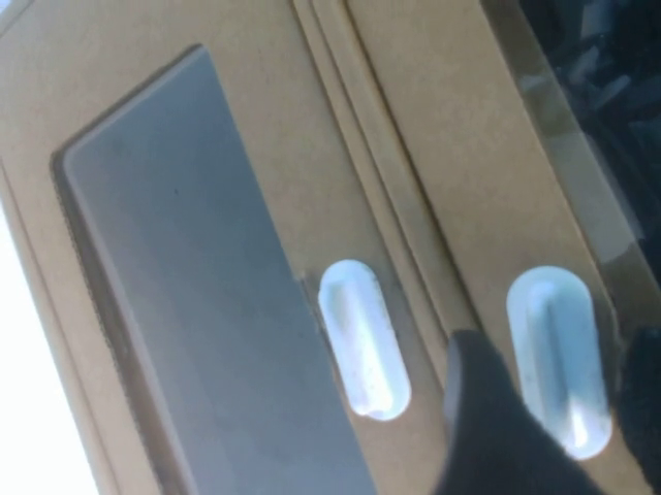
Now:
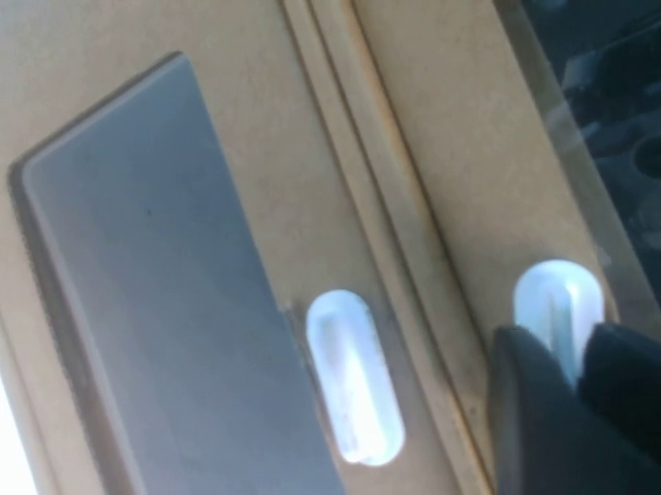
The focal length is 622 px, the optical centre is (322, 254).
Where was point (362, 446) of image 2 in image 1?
[371, 401]
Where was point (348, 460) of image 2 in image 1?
[358, 413]
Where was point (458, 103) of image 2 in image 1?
[452, 83]
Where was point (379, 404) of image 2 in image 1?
[386, 363]
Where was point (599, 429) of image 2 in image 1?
on the gripper
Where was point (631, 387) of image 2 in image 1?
on the gripper
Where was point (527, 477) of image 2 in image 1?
on the gripper
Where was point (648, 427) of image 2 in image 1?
on the gripper
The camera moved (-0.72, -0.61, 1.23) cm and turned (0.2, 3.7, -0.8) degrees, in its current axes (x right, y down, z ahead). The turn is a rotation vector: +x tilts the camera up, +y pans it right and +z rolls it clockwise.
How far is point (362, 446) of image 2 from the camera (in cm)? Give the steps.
Match in image 1: (371, 401)
Lens distortion: small
Without the rotation = (371, 401) rotated by (-0.2, -3.7, 0.8) degrees = (329, 403)
Disparity in y = 403 - 446 = -43 px
Pixels from centre = 403 - 254 = 149 px
Depth = (focal length × move down - pixels from centre × move ahead) / disparity = (622 × (-0.61) - 149 × 1.23) / (-43) = (-379.42 - 183.27) / (-43) = -562.69 / (-43) = 13.1 cm
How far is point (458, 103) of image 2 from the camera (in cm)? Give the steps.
Match in image 1: (452, 83)
Lens distortion: small
Without the rotation = (452, 83) rotated by (-0.2, -3.7, 0.8) degrees = (413, 89)
Disparity in x = 413 - 458 = -45 px
Pixels from centre = 413 - 322 = 91 px
Depth = (focal length × move right - pixels from centre × move ahead) / disparity = (622 × (-0.72) - 91 × 1.23) / (-45) = (-447.84 - 111.93) / (-45) = -559.77 / (-45) = 12.4 cm
